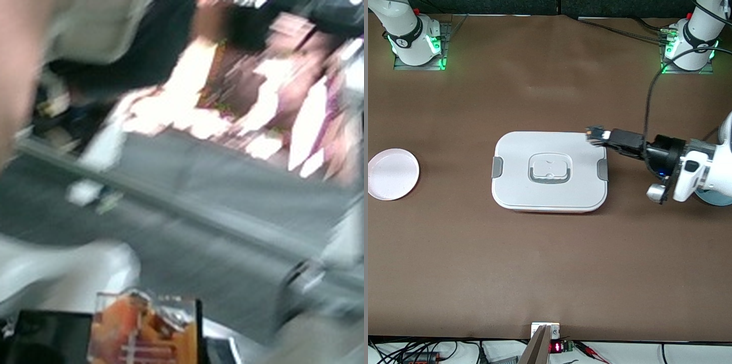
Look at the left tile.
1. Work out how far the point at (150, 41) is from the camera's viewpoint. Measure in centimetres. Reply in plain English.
I'd say 226.6 centimeters.
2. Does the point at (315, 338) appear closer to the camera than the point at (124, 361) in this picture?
No.
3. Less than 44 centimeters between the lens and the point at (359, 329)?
No.
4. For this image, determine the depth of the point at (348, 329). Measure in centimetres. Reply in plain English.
The camera is 73.2 centimeters from the point at (348, 329).
